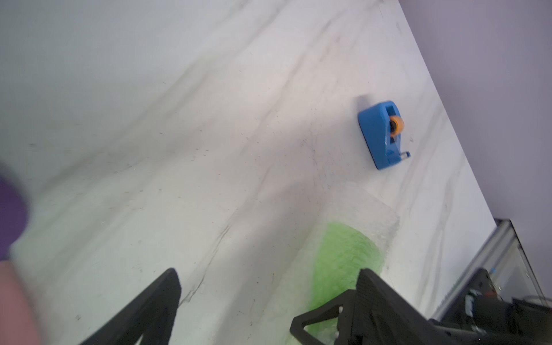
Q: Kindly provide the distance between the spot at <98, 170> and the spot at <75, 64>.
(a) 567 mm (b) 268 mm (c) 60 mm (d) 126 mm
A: d
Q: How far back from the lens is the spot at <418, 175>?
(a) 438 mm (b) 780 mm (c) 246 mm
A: a
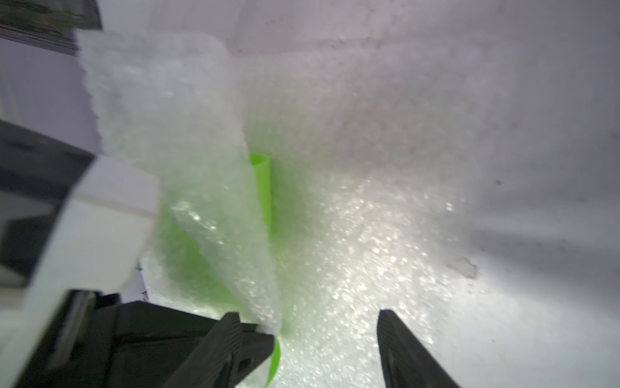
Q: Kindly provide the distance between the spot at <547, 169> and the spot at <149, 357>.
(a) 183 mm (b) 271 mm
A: a
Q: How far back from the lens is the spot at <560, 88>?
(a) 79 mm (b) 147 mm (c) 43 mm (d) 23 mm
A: a
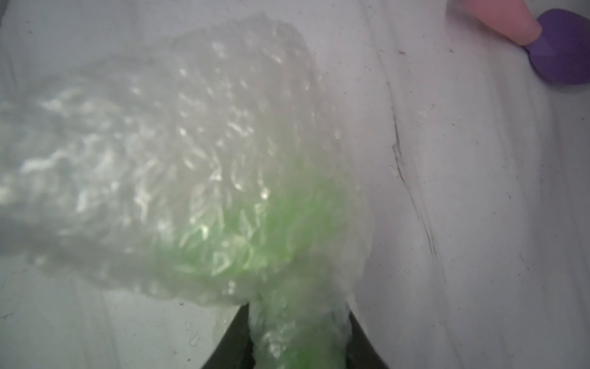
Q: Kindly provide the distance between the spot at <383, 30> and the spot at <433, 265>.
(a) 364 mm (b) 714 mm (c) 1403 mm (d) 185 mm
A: d
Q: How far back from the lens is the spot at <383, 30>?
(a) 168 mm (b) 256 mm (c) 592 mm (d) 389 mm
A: a
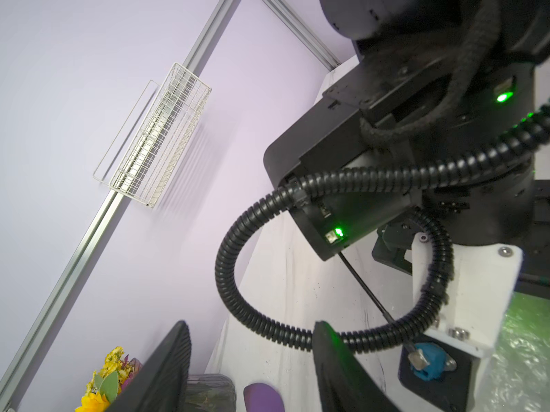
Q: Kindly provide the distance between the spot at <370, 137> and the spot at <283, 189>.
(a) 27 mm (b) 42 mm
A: b
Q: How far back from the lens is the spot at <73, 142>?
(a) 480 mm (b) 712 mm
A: a
